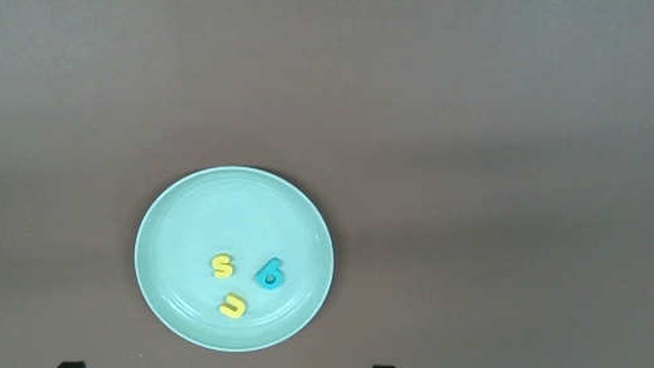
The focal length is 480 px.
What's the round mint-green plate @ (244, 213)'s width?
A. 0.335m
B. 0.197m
B

